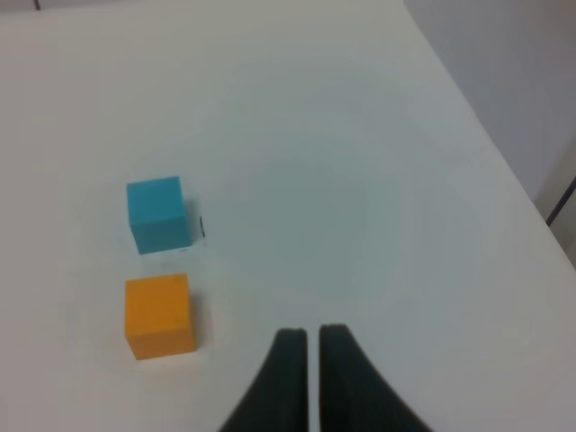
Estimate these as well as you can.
left or right to line up w/ the orange cube located at [158, 330]?

left

What's the horizontal offset of the matte blue cube located at [157, 209] from the tool tip in this view? No need to be exact.

0.09 m left

How much more forward travel do the fingers need to be level with the orange cube located at [158, 330]? No need to be exact.

0.20 m

How far away along the pointing direction is the matte blue cube located at [157, 209] from the gripper fingertips? No need to be exact.

0.28 m

